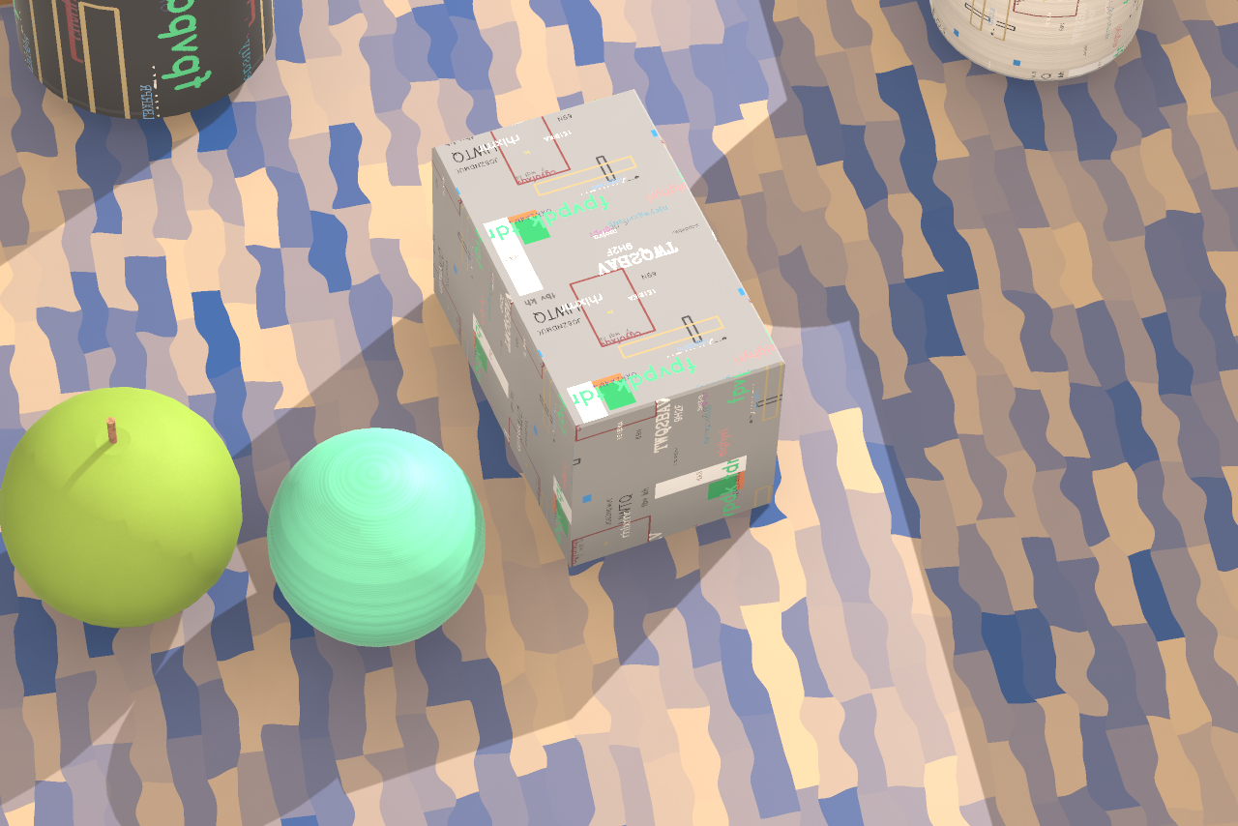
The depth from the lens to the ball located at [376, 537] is 4.0 ft.
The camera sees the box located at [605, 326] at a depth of 4.1 ft.
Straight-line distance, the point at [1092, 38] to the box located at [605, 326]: 0.8 ft.
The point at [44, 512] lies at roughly 4.0 ft from the camera.
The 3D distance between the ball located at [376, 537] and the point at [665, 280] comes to 0.4 ft.
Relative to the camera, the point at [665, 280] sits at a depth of 4.1 ft.
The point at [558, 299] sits 4.1 ft from the camera.
